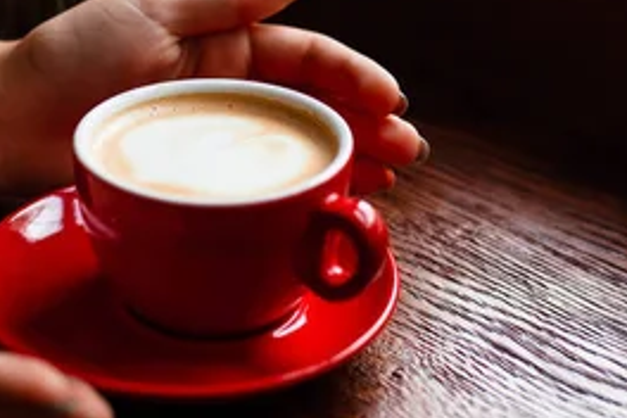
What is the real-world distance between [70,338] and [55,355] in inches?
0.6

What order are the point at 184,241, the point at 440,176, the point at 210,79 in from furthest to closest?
the point at 440,176, the point at 210,79, the point at 184,241

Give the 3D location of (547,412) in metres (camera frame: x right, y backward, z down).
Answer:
(0.09, -0.53, 0.08)

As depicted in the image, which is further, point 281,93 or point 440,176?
point 440,176

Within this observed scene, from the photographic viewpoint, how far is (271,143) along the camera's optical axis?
0.56 m

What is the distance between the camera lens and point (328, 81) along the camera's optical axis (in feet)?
2.08

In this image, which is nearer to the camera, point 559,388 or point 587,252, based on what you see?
point 559,388

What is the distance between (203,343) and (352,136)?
119mm

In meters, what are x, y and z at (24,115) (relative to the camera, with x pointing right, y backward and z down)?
(-0.14, -0.63, -0.04)

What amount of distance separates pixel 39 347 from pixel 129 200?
0.07m

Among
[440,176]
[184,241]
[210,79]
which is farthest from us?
[440,176]

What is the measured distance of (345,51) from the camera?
632 mm

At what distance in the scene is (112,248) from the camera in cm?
52

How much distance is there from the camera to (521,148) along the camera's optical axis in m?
0.75

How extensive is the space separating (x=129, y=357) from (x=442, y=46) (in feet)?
1.15

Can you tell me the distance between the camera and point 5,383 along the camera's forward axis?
1.47 ft

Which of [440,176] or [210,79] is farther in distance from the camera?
[440,176]

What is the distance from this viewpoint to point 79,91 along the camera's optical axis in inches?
24.7

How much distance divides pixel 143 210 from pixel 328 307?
9cm

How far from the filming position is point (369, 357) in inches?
22.0

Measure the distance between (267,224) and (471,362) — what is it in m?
0.12

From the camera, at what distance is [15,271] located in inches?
22.0

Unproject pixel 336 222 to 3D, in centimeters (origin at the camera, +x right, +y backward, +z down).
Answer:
(1, -51, 0)
